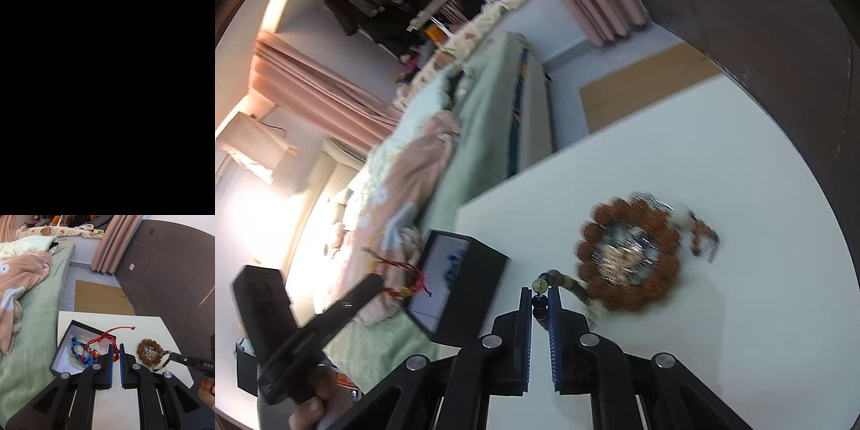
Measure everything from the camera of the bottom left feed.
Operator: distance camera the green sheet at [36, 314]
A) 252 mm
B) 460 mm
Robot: A
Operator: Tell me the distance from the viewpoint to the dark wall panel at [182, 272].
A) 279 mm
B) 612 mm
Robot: B
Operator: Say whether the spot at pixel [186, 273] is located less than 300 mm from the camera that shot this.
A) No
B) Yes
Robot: A
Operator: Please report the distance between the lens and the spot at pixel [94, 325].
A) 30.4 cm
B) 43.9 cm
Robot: A
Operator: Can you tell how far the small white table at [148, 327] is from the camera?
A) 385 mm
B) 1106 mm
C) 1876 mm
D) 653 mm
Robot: A
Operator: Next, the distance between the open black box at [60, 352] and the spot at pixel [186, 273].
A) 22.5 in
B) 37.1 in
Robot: B
